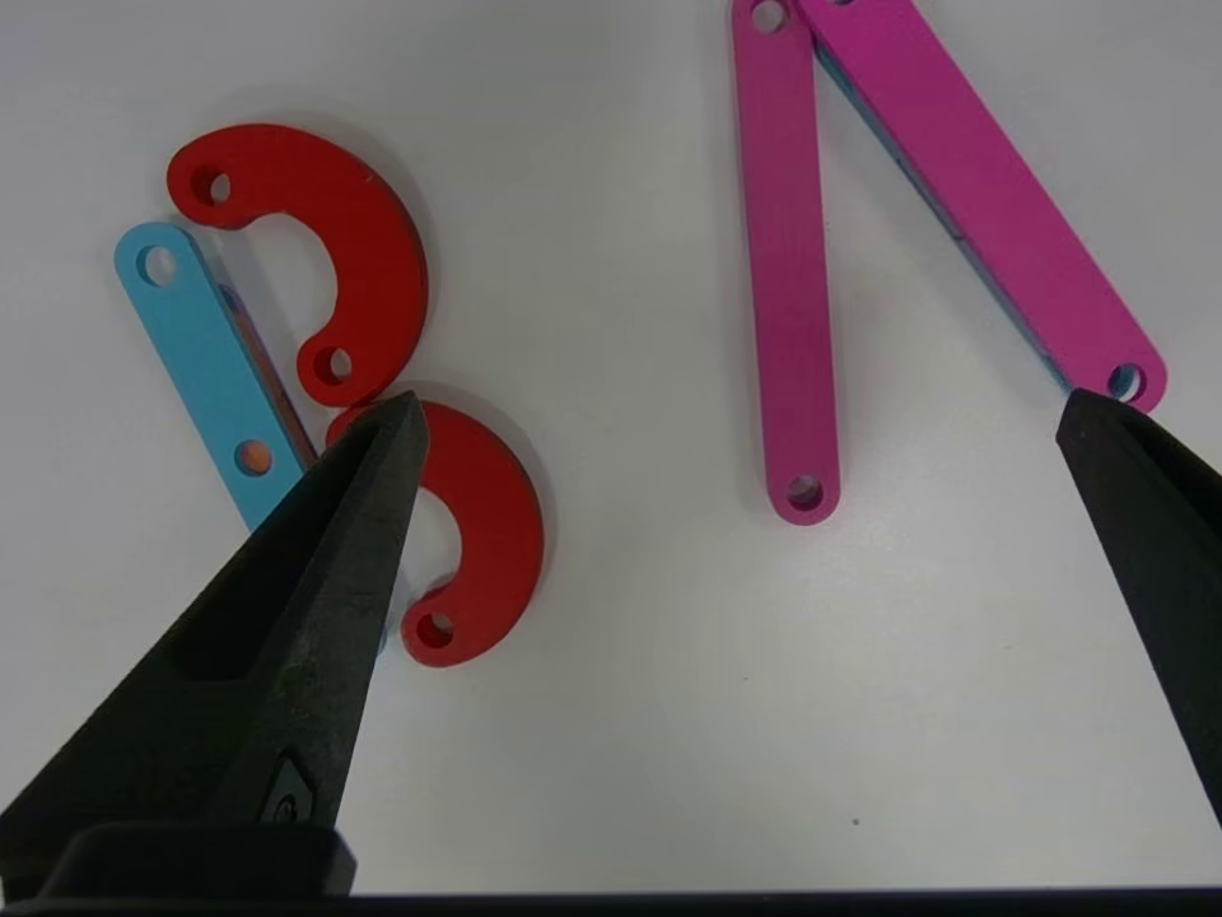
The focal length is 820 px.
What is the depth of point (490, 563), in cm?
20.9
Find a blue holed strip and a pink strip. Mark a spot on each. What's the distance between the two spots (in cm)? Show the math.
Blue holed strip: at (197, 329), depth ≈ 19.6 cm
Pink strip: at (910, 84), depth ≈ 18.4 cm
Offset across the image ≈ 17.6 cm
Depth offset = 19.6 - 18.4 = 1.2 cm
Total distance = √(offset across the image² + depth offset²) = √(17.6² + 1.2²) = 17.6 cm
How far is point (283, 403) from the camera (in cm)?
20.6
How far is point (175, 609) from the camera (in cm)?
22.1
